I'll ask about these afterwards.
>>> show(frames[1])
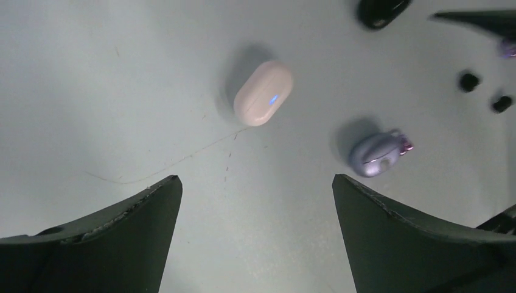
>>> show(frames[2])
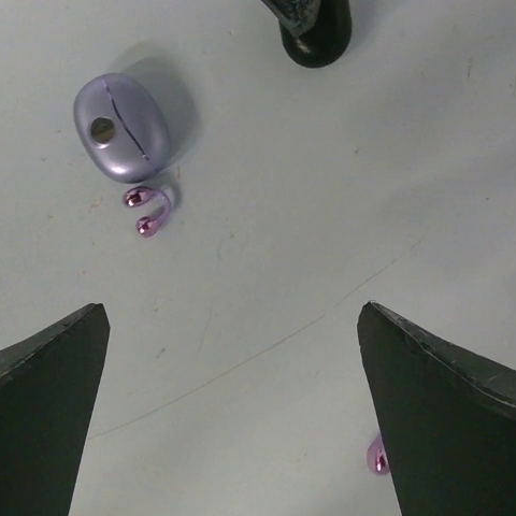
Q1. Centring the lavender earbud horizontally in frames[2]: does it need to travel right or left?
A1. right

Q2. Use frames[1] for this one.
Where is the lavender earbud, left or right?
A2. right

